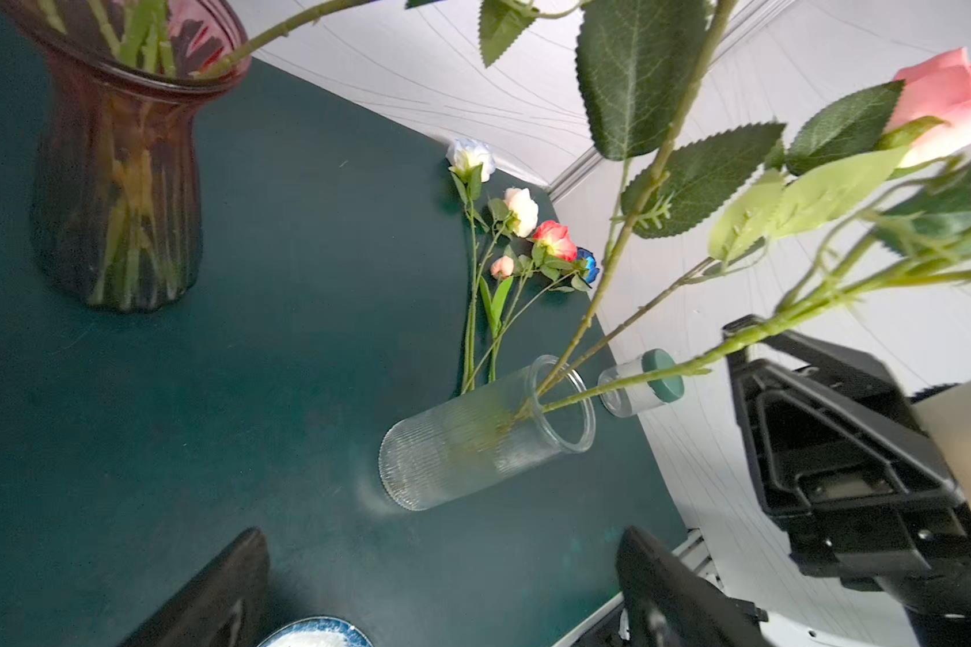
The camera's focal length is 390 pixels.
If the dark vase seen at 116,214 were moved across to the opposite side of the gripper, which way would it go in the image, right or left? Right.
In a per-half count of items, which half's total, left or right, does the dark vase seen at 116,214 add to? Left.
